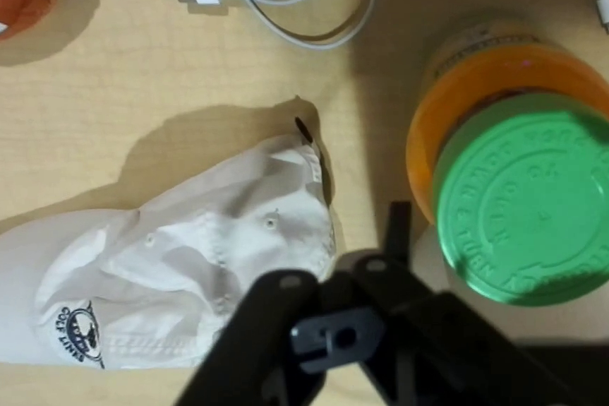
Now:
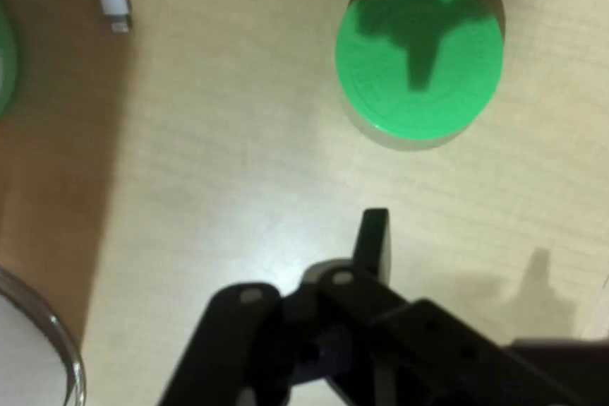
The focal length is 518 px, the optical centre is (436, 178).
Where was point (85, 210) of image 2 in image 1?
hidden
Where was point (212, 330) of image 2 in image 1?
on the gripper
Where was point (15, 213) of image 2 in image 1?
hidden
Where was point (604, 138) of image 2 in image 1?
out of view
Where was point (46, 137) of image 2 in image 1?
hidden
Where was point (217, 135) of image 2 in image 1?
out of view
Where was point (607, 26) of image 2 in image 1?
out of view
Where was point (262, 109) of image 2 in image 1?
out of view
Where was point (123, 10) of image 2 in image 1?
out of view
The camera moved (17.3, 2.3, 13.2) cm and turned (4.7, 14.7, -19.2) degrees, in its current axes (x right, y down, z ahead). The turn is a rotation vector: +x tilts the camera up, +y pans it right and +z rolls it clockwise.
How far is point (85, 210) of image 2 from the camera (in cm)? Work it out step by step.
Match in image 1: hidden, so can't triangulate
Estimated depth ≈ 23.7 cm
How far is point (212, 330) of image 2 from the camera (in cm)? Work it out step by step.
Match in image 1: it moves with the camera, so can't triangulate
Estimated depth ≈ 9.6 cm
